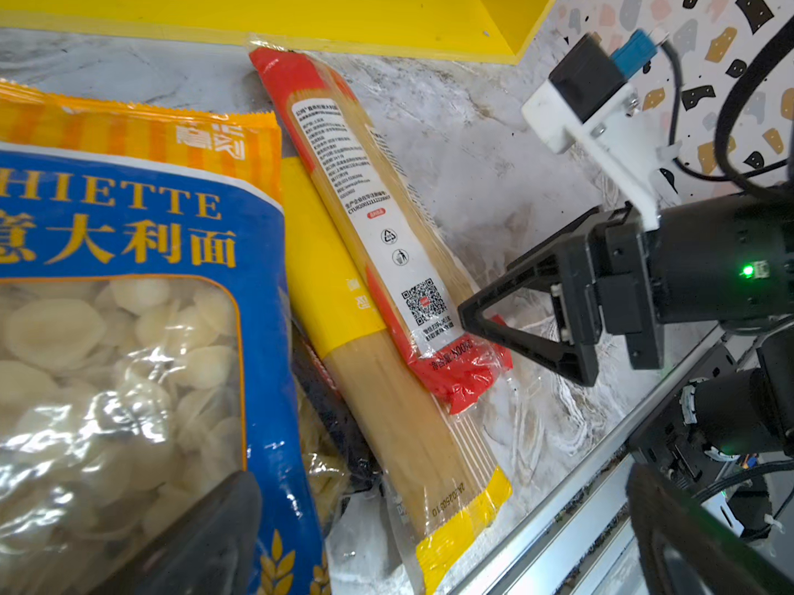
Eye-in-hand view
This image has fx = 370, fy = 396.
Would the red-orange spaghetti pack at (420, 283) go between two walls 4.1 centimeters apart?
no
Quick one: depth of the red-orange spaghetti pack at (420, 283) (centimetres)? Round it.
24
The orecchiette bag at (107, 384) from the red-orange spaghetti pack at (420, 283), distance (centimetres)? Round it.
16
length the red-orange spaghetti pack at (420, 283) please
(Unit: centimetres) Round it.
27
